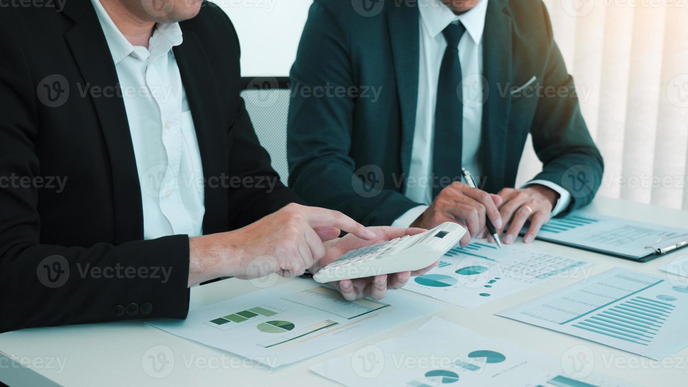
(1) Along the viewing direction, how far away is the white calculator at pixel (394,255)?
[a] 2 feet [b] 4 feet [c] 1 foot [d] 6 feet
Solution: [b]
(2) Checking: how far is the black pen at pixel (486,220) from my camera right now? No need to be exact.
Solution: 5 feet
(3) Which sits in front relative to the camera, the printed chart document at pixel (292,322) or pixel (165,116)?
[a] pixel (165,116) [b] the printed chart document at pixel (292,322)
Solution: [b]
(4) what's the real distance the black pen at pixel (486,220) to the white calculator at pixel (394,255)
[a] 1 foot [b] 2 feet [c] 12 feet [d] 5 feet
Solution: [a]
